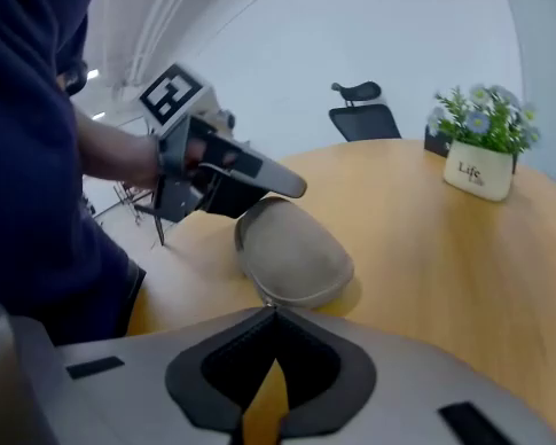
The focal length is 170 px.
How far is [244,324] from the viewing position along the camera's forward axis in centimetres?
8.5

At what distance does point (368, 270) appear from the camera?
6.08 inches

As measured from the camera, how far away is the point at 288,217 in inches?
6.18

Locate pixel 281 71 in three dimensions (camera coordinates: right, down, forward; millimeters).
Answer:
(37, -1359, 1273)

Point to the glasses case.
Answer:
(295, 252)

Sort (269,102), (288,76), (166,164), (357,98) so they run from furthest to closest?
(269,102), (288,76), (357,98), (166,164)

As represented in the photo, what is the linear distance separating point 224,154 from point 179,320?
17.4 cm

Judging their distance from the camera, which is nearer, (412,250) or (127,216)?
(412,250)

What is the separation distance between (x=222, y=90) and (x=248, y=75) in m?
0.493

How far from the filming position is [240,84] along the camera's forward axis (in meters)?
1.606

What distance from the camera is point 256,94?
156.9 cm

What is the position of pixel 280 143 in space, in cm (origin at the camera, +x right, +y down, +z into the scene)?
(2.6, -84.0, 176.0)

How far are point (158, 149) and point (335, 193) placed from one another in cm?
27.1

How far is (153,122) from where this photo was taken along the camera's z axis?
0.396 feet

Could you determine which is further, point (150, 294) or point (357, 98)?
point (357, 98)

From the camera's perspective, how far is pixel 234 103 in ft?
5.924

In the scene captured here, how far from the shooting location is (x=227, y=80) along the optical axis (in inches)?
65.76

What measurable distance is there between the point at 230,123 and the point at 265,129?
5.969ft
